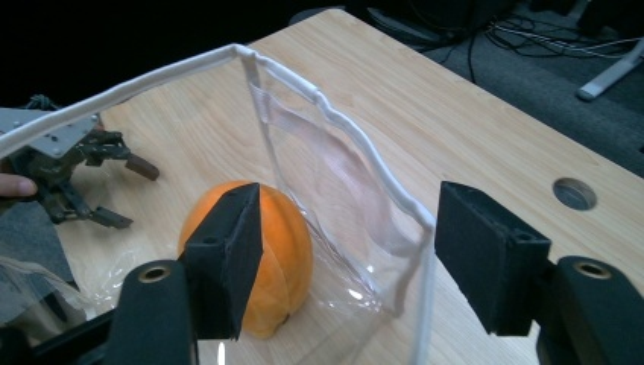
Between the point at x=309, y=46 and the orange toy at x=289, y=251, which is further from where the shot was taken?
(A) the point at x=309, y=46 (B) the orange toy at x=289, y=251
(A) the point at x=309, y=46
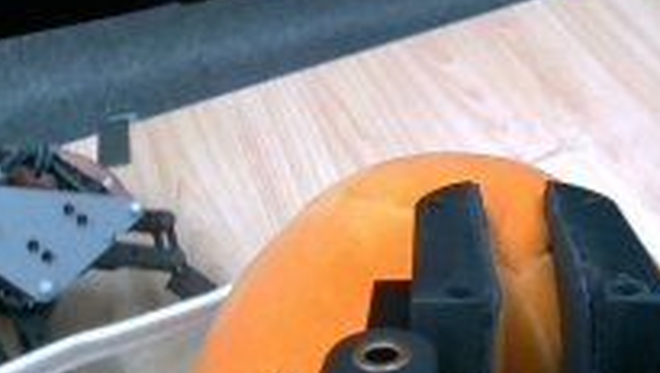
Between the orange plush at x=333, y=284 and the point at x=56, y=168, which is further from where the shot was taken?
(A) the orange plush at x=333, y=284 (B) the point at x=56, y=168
(B) the point at x=56, y=168
